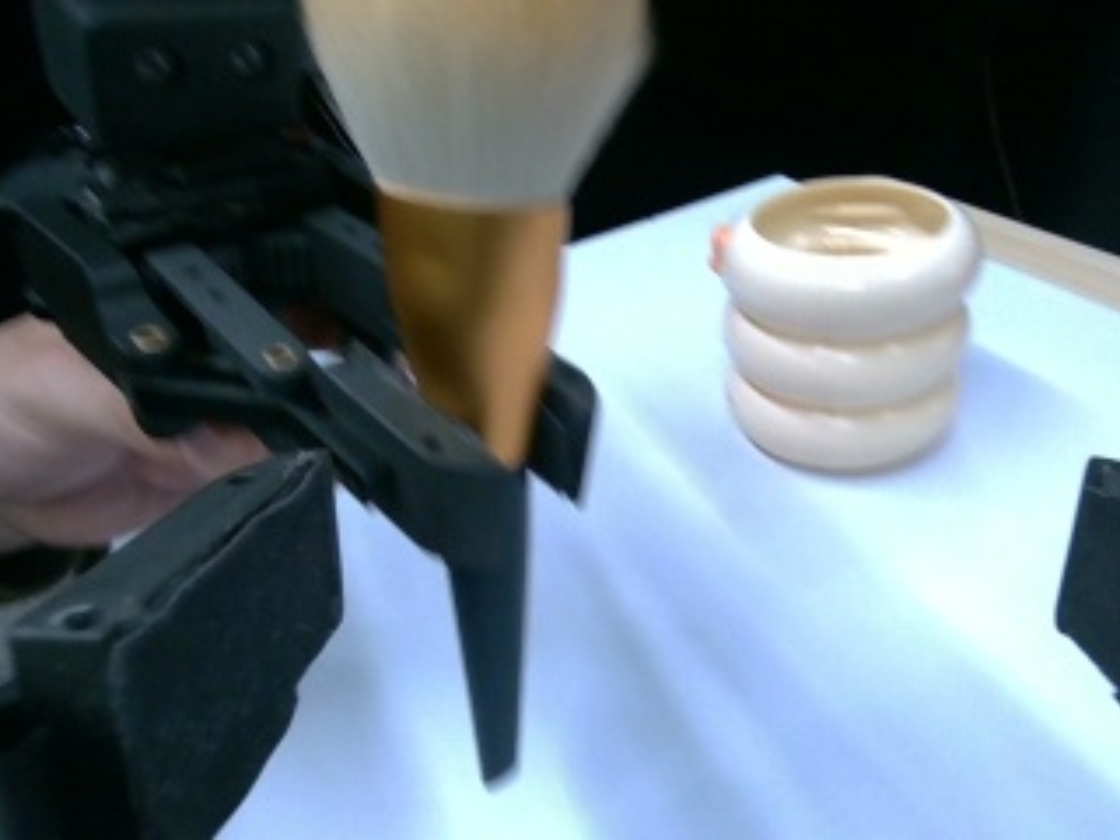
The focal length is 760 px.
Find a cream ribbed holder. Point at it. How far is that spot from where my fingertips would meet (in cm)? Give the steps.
Where the fingertips would meet: at (682, 464), depth ~ 11.2 cm
Cream ribbed holder: at (848, 264), depth ~ 27.1 cm
Ahead = object depth - fingertip depth = 27.1 - 11.2 = 15.9 cm
Right of the fingertips ~ 7.2 cm
Down from the fingertips ~ -6.2 cm
Distance = sqrt(ahead**2 + right**2 + down**2) = sqrt(15.9**2 + 7.2**2 + (-6.2)**2) = 18.5 cm
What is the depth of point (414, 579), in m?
0.310
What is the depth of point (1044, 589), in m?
0.269
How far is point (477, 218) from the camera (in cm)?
11.1
